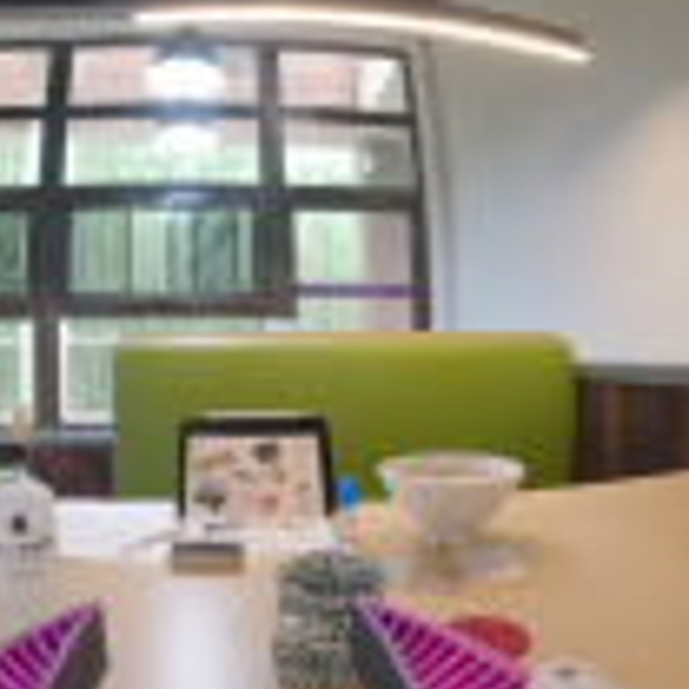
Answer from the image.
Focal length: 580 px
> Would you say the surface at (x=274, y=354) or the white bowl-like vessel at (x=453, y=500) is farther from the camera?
the surface at (x=274, y=354)
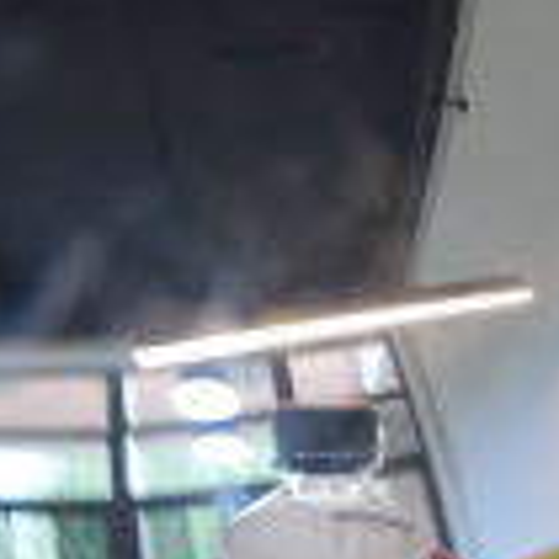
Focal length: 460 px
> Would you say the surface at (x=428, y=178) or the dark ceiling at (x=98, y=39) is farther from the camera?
the surface at (x=428, y=178)
